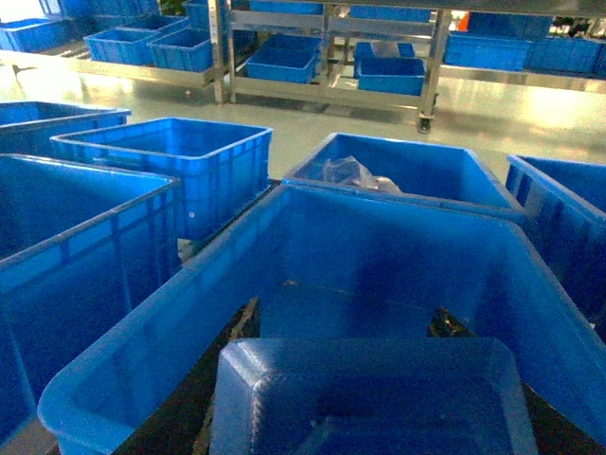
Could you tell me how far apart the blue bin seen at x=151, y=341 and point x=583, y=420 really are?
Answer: about 0.298 m
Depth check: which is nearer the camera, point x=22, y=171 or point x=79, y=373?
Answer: point x=79, y=373
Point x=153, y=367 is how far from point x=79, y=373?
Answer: about 0.071 m
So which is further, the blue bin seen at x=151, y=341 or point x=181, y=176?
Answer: point x=181, y=176
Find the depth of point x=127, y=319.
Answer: about 0.249 m
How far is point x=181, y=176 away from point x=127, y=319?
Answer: about 0.452 m
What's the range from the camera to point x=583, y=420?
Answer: about 0.255 m
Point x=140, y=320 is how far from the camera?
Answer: about 0.251 m
